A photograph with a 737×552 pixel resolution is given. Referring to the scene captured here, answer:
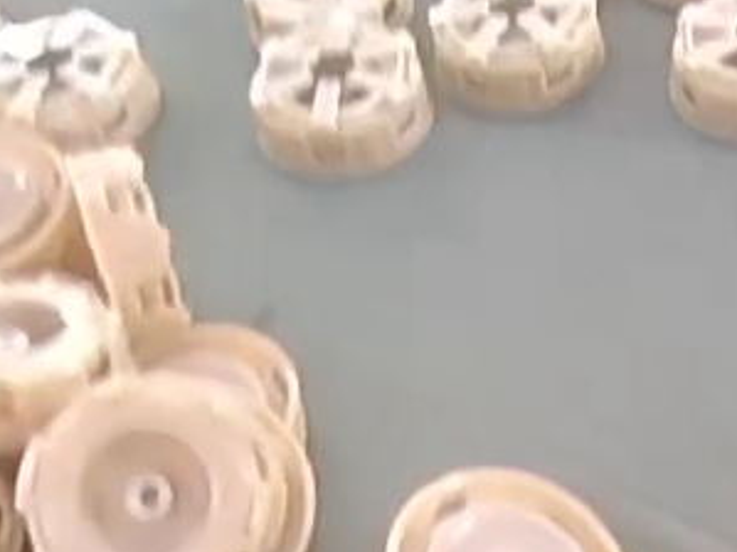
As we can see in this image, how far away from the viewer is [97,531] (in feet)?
1.24

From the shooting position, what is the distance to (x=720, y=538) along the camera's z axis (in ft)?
1.28

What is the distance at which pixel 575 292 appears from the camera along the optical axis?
45.7 centimetres

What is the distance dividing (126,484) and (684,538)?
5.87 inches

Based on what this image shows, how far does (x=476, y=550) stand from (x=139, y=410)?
0.09 metres

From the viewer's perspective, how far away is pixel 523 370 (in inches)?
17.35

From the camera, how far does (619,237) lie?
1.551ft

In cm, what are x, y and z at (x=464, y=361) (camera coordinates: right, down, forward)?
(3.0, 2.6, 44.7)

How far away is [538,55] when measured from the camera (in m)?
0.51

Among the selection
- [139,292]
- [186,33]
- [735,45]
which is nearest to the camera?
[139,292]

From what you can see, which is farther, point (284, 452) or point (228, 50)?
point (228, 50)

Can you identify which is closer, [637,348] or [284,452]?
[284,452]

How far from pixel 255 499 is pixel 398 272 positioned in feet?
0.38

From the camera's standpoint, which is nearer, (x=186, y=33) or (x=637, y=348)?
(x=637, y=348)

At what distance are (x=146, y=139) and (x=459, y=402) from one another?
0.576 ft

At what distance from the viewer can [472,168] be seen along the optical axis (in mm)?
501

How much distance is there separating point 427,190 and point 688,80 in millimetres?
99

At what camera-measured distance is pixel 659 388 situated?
0.43 meters

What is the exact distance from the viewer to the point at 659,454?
16.32 inches

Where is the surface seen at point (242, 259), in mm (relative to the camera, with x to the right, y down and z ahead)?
(-39, -5, 485)

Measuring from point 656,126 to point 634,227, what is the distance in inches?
2.04

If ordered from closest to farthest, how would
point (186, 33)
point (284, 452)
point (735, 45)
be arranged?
point (284, 452) → point (735, 45) → point (186, 33)

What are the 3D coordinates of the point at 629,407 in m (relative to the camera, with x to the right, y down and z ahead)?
(0.078, 0.039, 0.427)
